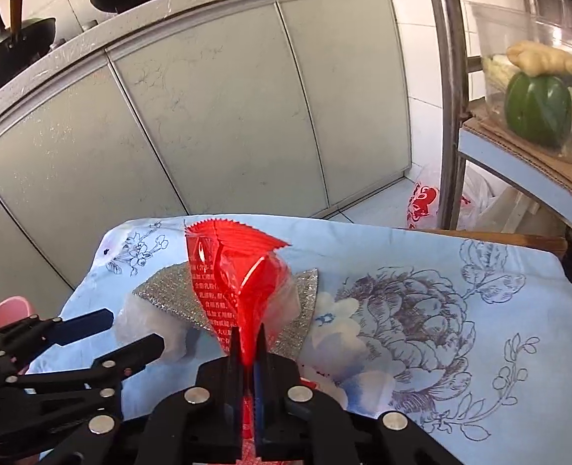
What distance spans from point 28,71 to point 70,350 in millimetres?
563

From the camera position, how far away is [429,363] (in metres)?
0.179

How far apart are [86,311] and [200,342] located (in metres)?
0.166

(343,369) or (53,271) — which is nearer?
(343,369)

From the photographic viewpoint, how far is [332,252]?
0.257 meters

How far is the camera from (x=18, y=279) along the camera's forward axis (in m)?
0.593

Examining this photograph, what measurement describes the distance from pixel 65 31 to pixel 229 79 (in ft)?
2.565

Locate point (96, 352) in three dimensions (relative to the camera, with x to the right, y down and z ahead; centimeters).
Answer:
(-18.0, 11.5, 23.8)

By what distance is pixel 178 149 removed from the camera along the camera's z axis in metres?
0.669

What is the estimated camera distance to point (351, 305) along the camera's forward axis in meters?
0.229

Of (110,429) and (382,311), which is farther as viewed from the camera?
(382,311)

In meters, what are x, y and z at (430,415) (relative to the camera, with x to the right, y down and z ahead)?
(0.096, 0.111, 0.154)

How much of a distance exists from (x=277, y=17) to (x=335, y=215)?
2.104 ft

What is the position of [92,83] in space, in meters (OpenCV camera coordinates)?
(-0.388, -0.324, 0.494)

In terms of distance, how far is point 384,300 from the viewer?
0.222 meters

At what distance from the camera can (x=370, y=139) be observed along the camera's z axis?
0.920 metres

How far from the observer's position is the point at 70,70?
1.488ft

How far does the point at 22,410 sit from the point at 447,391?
0.242 m

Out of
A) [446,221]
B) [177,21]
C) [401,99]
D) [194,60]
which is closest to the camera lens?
[446,221]

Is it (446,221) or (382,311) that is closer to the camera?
(382,311)

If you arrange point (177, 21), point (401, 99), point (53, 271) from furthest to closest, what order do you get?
1. point (401, 99)
2. point (53, 271)
3. point (177, 21)

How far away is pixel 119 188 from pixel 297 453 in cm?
71.8

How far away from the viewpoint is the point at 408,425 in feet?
0.207
